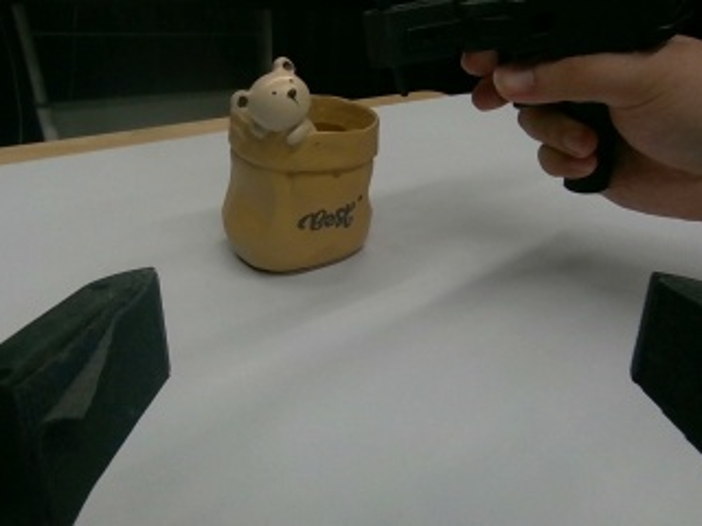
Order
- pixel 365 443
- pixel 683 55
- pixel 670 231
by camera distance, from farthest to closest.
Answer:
pixel 670 231 > pixel 683 55 > pixel 365 443

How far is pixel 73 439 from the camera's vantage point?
62 millimetres

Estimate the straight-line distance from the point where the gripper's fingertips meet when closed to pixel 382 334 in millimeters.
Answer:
114

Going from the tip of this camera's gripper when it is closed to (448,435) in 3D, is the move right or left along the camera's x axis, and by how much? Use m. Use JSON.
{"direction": "right", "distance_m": 0.027}

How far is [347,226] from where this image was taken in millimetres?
259

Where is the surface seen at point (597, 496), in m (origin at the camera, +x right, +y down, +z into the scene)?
(0.086, 0.081, 0.164)

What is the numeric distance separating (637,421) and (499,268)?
0.11 m

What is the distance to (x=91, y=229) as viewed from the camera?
28.2cm

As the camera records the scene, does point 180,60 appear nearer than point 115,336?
No

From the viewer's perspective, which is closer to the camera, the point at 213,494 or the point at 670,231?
the point at 213,494

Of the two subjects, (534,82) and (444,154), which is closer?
(534,82)

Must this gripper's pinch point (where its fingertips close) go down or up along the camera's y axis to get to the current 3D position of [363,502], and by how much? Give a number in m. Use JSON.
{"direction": "down", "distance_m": 0.071}

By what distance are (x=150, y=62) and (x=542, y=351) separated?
174.0 centimetres

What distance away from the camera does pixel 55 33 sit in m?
1.43

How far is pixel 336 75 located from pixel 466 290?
5.840 ft

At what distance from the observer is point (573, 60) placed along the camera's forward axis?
7.99 inches

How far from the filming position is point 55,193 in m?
0.32

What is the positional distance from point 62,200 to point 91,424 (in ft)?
0.96

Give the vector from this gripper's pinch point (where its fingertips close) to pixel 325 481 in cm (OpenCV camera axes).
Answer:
(-1.8, 6.6, 4.6)

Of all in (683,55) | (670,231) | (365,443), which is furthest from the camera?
(670,231)

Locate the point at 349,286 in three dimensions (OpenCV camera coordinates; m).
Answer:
(-0.001, 0.012, 0.255)

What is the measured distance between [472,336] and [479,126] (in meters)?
0.37

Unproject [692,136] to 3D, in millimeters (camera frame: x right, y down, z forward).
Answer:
(153, -57, 211)

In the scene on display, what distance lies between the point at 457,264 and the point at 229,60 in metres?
1.67

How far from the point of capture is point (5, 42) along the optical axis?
4.385ft

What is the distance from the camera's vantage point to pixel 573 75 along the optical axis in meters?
0.21

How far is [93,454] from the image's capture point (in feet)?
0.21
